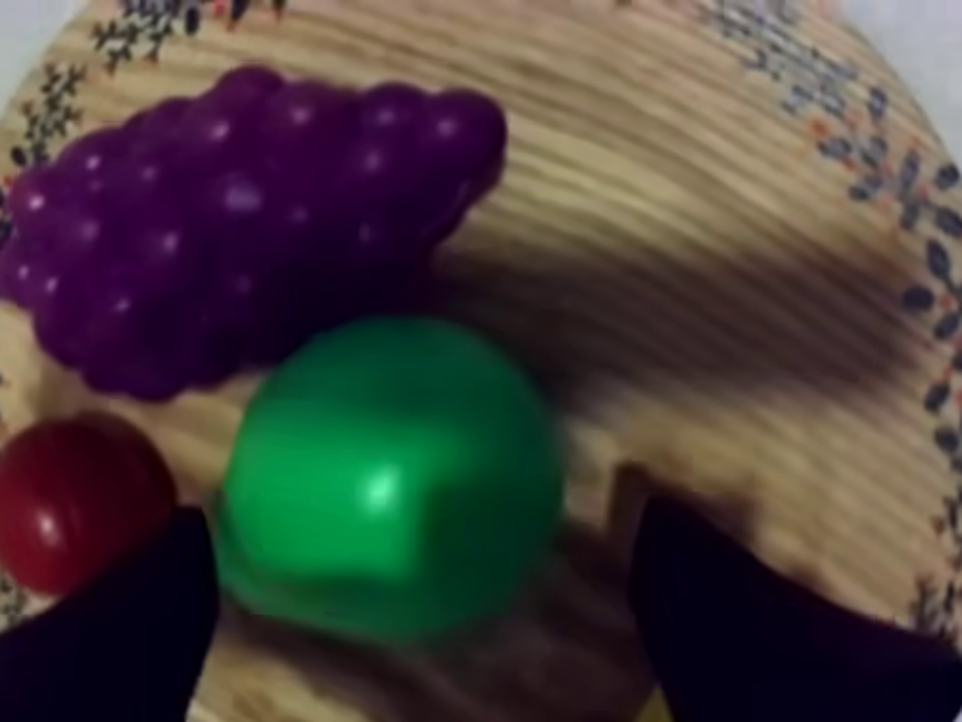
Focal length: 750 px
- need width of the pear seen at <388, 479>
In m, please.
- 0.065 metres
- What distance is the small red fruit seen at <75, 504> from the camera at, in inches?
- 6.8 inches
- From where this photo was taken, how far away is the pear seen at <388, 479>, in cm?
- 12.5 centimetres
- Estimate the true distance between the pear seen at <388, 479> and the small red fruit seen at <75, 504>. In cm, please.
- 9.6 centimetres
